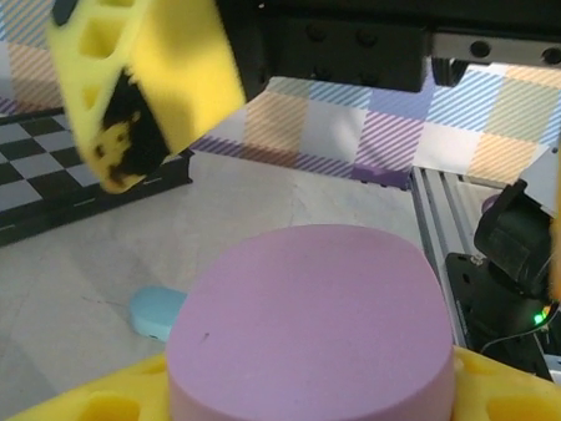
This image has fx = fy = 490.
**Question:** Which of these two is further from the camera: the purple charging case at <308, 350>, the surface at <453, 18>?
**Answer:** The surface at <453, 18>.

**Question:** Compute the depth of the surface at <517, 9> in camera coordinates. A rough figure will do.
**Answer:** 0.12 metres.

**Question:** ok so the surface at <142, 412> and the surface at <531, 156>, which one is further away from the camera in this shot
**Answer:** The surface at <531, 156>.

